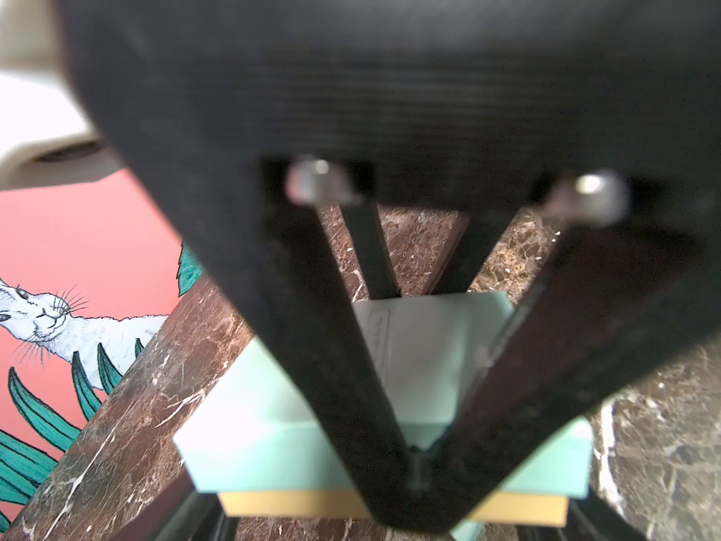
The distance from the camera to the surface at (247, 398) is 7 cm.
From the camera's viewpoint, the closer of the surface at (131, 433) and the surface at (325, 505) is the surface at (325, 505).
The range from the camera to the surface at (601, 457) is 18 cm.
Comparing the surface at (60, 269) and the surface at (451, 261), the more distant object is the surface at (60, 269).
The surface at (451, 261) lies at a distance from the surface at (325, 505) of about 7 cm.
